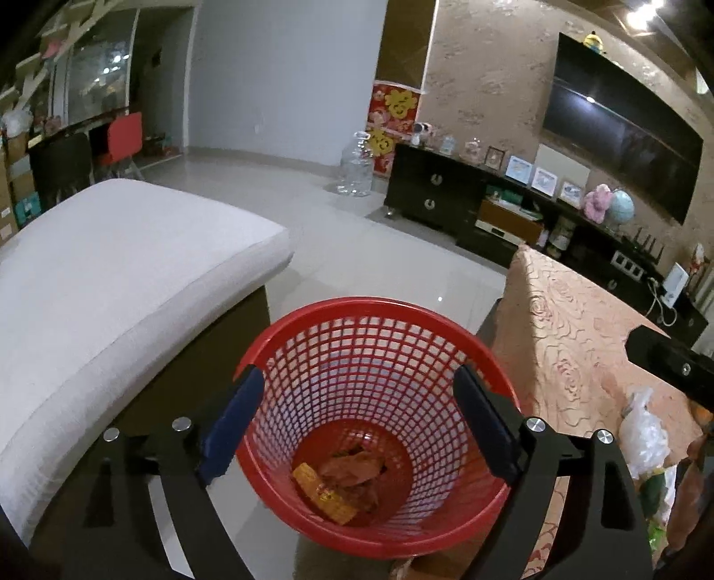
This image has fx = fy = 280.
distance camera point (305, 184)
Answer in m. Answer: I'd say 1.834m.
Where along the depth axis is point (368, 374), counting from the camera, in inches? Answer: The camera is 11.3in from point (368, 374).
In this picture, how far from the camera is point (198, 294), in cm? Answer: Close to 29.5cm.
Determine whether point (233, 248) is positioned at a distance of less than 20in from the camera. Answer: yes
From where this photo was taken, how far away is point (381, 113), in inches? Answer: Looks like 61.4in.
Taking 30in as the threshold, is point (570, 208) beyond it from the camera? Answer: yes
